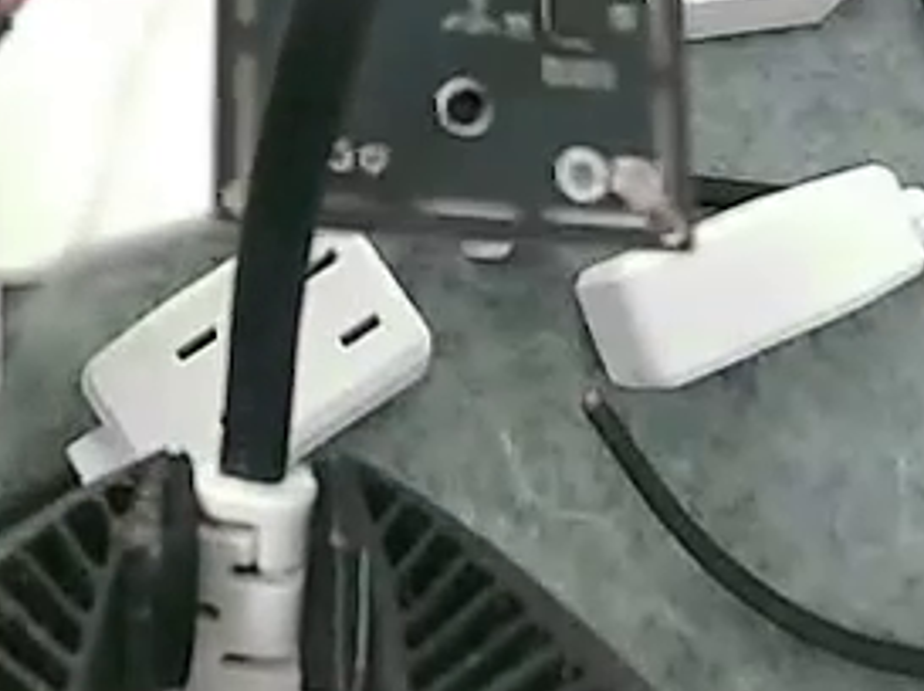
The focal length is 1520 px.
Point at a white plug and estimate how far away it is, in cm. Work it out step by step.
Location: (786, 262)
Edge pixels: (738, 206), (790, 335)
Apparent span = √((790 − 738)² + (335 − 206)²) = 139 px
Physical span ≈ 2.1 cm
Depth = focal length × physical span / apparent span = 1520 × 2.1 / 139 = 23.0 cm
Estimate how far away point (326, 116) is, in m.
0.11
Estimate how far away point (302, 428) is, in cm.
22.7
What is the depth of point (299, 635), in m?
0.12
